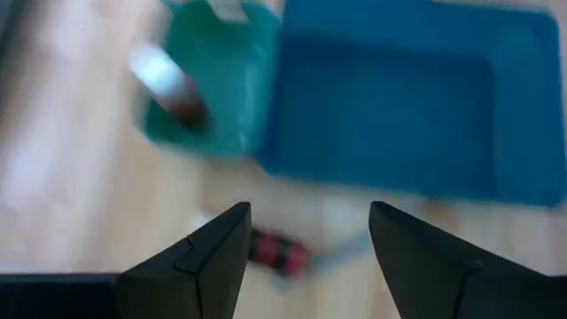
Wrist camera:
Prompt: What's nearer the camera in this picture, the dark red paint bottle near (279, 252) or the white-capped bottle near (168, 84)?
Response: white-capped bottle

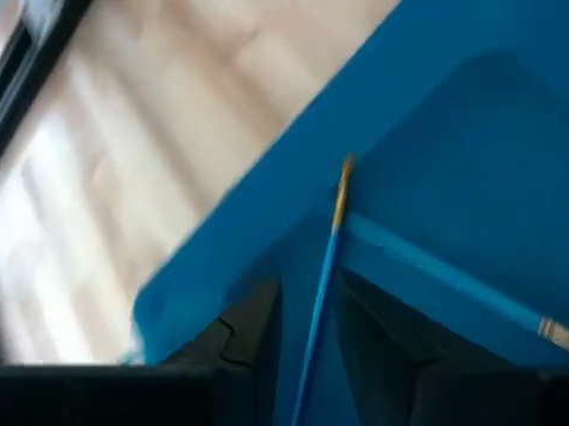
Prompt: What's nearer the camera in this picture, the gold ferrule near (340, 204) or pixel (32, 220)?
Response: gold ferrule near (340, 204)

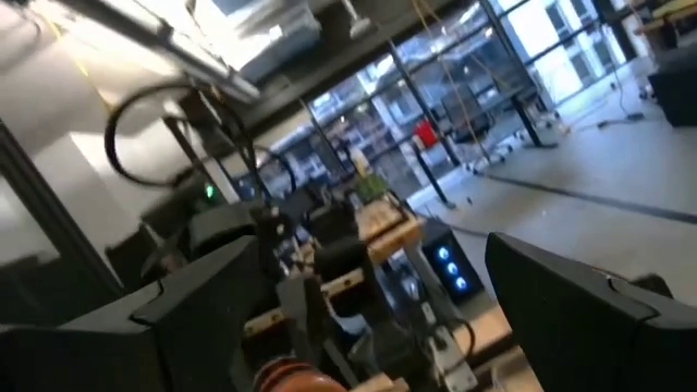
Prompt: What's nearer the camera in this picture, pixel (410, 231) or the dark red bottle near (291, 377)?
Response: dark red bottle near (291, 377)

